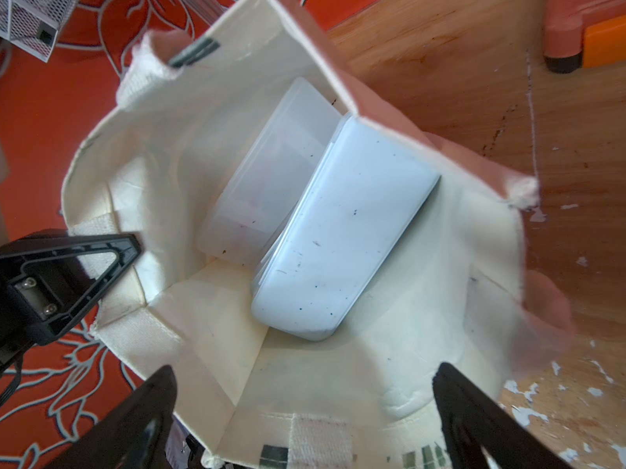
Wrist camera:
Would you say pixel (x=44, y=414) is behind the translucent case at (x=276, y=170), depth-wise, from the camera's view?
Yes
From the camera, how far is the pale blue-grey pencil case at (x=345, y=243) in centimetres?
22.8
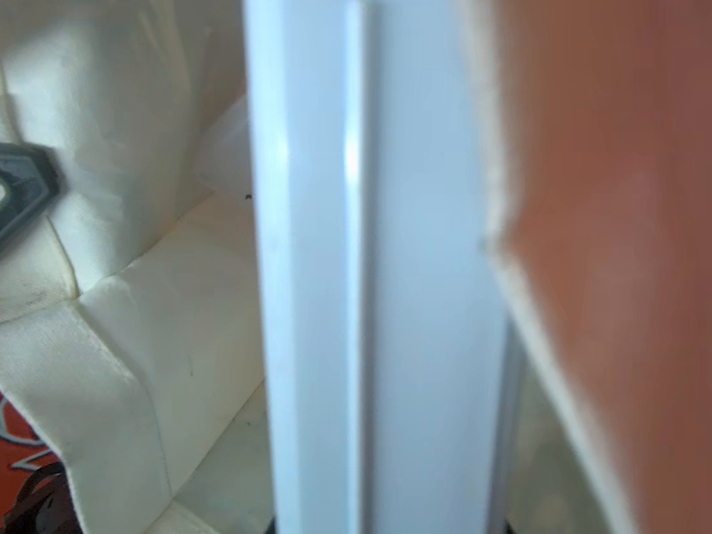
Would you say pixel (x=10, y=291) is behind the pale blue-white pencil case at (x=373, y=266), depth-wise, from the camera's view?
Yes
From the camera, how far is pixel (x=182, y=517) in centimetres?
19.6
